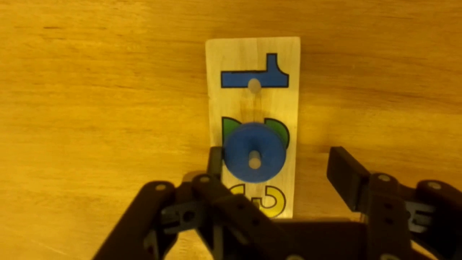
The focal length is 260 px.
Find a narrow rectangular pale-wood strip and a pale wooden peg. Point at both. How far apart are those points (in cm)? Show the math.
Narrow rectangular pale-wood strip: pixel (252, 47), depth ≈ 16.0 cm
Pale wooden peg: pixel (255, 161), depth ≈ 15.3 cm
Difference across the image ≈ 6.8 cm
Depth difference = 16.0 - 15.3 = 0.7 cm
Straight-line distance = √(difference across the image² + depth difference²) = √(6.8² + 0.7²) = 6.8 cm
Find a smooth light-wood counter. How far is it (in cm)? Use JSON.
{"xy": [108, 108], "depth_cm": 17.8}
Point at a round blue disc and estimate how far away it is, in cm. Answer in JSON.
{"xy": [271, 155], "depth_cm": 16.0}
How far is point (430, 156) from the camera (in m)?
0.17
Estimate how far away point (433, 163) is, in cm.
17.5
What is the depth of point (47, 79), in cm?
17.5
